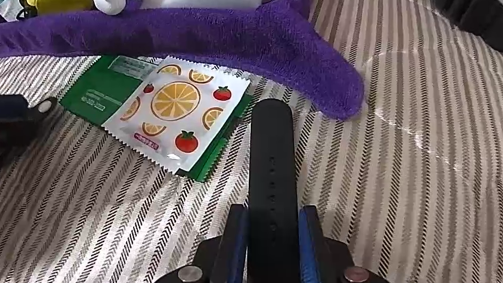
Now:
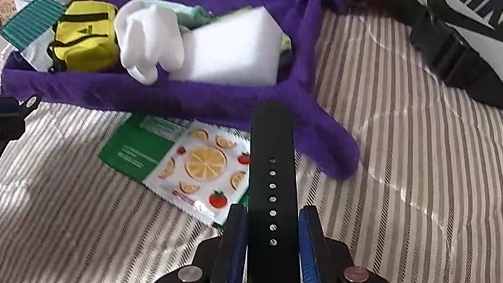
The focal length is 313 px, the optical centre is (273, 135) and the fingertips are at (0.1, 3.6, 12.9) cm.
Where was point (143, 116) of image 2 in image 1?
[112, 58]
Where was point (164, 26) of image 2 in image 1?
out of view
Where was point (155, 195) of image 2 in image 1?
[115, 140]
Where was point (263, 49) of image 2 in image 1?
out of view
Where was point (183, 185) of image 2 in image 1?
[147, 126]
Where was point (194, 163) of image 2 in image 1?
[162, 101]
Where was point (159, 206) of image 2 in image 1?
[119, 153]
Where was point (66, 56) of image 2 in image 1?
[36, 1]
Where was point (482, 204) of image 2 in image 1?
out of view
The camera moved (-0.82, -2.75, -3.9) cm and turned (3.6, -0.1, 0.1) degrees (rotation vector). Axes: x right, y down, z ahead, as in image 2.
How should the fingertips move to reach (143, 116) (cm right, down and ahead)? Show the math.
In image 1: (112, 58)
Lens distortion: too large to triangulate
Depth ≈ 24.2 cm
Right of the camera ≈ -10.7 cm
Down from the camera ≈ -1.5 cm
From the fingertips = (right, down, depth) − fingertips = (-10.7, -1.5, 24.2) − (0.1, 3.6, 12.9) = (-10.8, -5.1, 11.3) cm
Between the fingers? no
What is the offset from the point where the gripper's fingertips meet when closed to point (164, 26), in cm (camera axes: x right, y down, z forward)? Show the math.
In image 1: out of view, so can't triangulate
Depth ≈ 20.9 cm
Right of the camera ≈ -7.9 cm
Down from the camera ≈ -7.9 cm
From the fingertips = (right, down, depth) − fingertips = (-7.9, -7.9, 20.9) − (0.1, 3.6, 12.9) = (-8.0, -11.5, 8.0) cm
Between the fingers? no
